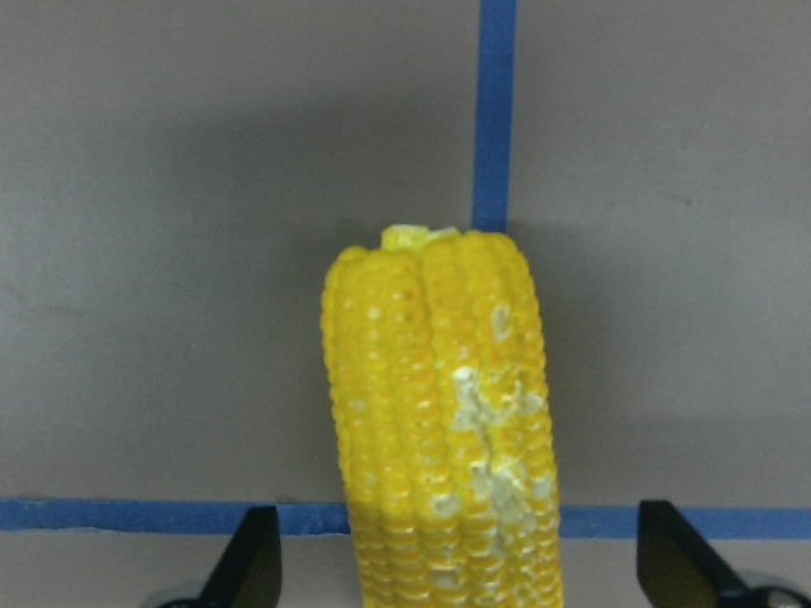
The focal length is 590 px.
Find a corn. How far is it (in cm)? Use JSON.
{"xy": [435, 360], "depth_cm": 13.3}
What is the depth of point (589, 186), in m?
0.165
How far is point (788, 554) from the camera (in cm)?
17.9
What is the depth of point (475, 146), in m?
0.163
